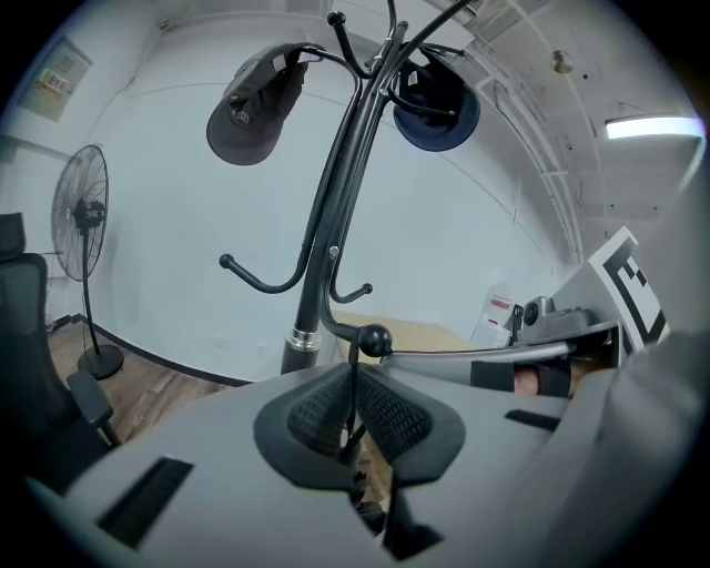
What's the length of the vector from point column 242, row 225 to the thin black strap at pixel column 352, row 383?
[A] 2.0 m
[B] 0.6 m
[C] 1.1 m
C
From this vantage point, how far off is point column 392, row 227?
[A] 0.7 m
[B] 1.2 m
B
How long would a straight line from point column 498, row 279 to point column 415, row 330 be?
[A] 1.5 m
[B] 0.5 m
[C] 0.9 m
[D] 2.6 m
A
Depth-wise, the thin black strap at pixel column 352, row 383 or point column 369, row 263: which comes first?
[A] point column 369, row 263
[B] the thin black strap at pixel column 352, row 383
B
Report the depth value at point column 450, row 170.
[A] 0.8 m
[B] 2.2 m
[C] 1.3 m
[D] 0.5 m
C
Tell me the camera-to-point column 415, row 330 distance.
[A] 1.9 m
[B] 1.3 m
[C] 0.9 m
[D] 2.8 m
B
